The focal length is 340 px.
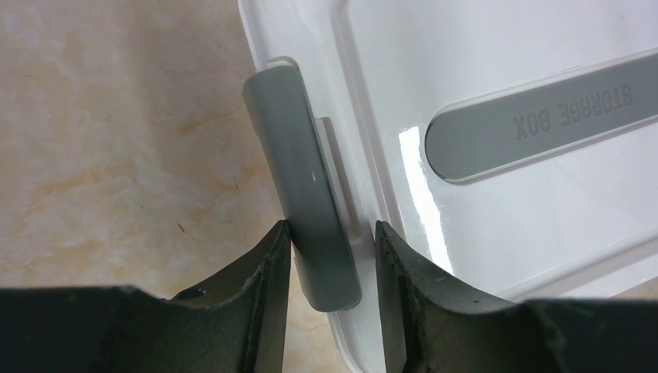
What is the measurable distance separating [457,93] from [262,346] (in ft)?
0.423

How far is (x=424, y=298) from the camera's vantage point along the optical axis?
0.219ft

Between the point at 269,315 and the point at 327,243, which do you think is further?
the point at 327,243

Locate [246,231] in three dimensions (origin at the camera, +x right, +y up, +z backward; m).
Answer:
(-0.075, -0.038, -0.284)

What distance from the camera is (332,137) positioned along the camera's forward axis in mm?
134

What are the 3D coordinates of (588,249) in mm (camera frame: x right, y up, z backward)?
(130, -32, -170)

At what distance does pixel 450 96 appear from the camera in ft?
0.490

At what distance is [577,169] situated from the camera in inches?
6.51

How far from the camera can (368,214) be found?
0.141 metres

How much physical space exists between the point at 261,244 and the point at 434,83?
0.328 feet

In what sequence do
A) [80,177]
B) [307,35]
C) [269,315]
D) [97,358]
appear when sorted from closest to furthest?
1. [97,358]
2. [269,315]
3. [307,35]
4. [80,177]

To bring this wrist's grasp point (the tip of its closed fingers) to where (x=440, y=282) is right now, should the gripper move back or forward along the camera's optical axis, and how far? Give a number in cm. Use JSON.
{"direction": "back", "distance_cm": 6.8}

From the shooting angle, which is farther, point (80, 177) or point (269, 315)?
point (80, 177)

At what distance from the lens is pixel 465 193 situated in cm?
15.3

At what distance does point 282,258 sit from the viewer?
11.1 cm

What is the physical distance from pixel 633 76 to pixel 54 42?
1.214 ft

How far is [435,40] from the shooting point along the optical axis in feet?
0.481

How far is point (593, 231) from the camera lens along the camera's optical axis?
0.557 ft

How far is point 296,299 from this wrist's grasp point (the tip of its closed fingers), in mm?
172

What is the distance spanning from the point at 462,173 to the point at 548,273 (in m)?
0.071

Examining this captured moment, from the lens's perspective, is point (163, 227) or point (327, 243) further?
point (163, 227)

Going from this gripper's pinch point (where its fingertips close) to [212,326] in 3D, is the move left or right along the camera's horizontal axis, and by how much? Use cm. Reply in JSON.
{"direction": "left", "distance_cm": 1.7}

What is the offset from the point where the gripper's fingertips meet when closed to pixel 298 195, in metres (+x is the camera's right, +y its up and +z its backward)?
(-0.014, 0.016, 0.019)

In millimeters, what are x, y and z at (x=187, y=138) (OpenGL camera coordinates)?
(-118, 38, -269)

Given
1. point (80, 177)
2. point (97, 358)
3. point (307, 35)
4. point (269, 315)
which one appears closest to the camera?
point (97, 358)

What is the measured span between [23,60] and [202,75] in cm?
12.3

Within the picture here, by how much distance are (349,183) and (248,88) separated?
0.054 meters
